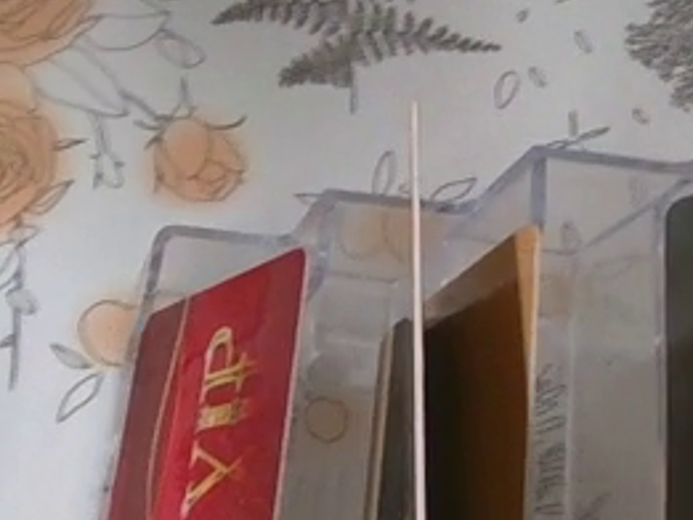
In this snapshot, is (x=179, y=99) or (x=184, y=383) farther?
(x=179, y=99)

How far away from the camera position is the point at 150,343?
0.19 meters

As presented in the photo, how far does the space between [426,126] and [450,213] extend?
2.2cm

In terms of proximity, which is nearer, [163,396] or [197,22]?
[163,396]

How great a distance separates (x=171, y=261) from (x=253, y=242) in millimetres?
16

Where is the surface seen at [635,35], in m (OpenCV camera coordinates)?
(0.067, -0.052, 0.236)

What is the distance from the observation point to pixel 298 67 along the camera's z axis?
0.723 ft

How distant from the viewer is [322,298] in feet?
0.66

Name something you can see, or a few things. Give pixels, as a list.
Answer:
- clear slotted tray (219,248)
- thin flat credit card (415,370)

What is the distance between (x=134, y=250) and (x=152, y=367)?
2.9 centimetres

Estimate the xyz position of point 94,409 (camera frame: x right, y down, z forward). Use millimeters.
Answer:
(-45, 27, 188)

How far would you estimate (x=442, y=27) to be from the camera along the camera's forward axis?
0.23 meters

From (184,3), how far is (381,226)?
64 millimetres

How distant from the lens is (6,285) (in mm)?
194

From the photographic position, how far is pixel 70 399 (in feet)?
0.62

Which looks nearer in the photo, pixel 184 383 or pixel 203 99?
pixel 184 383

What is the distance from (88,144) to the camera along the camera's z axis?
20.7 cm

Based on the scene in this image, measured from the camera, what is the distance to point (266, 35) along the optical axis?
222 mm
